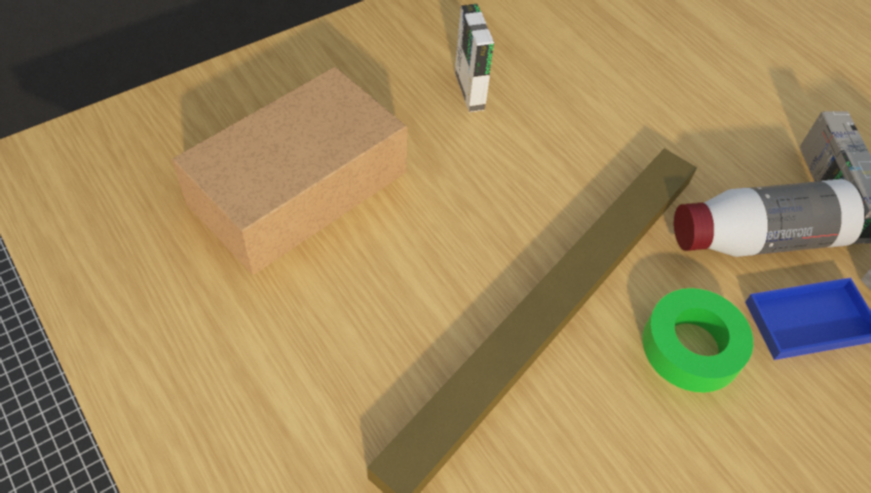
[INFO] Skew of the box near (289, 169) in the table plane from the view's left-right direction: 43°
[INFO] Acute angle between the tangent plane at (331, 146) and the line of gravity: 90°
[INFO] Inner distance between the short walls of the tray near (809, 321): 6.6 centimeters
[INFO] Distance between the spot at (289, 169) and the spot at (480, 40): 15.7 centimeters
